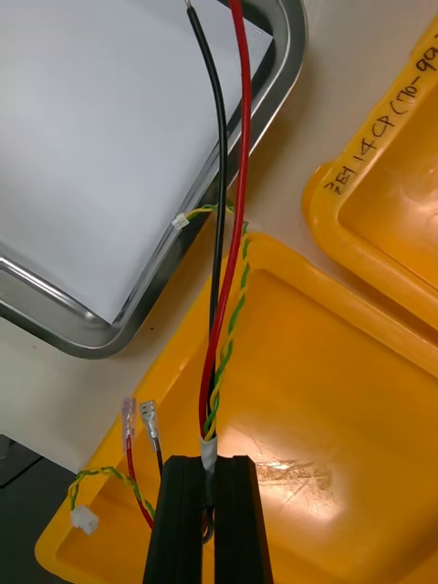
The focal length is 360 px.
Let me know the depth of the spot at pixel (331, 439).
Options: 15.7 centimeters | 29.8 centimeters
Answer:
29.8 centimeters
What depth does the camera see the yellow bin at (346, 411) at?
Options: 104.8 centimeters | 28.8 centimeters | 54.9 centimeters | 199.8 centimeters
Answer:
28.8 centimeters
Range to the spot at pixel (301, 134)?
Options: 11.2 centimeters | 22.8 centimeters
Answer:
22.8 centimeters
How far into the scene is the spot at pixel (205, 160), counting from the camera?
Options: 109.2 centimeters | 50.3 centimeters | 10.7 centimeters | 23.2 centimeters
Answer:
23.2 centimeters
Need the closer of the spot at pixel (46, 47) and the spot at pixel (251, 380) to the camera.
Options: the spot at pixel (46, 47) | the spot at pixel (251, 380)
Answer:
the spot at pixel (46, 47)
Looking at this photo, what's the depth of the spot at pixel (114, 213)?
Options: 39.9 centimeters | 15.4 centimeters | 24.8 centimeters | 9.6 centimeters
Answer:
24.8 centimeters
